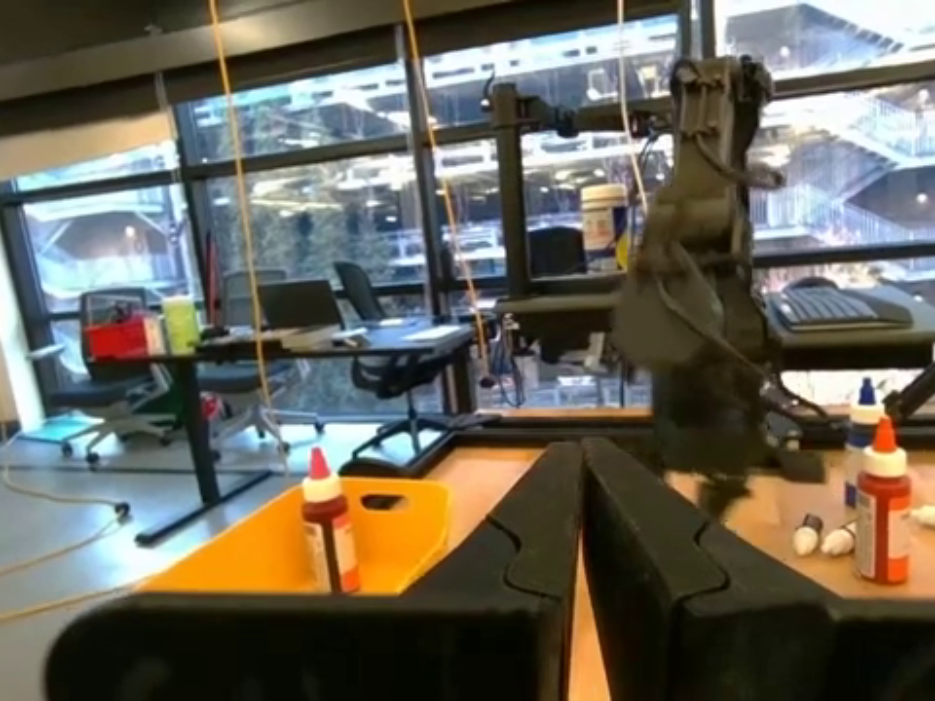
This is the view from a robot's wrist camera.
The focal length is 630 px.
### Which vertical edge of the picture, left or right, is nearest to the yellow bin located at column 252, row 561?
left

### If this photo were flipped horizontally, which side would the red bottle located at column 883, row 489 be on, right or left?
left

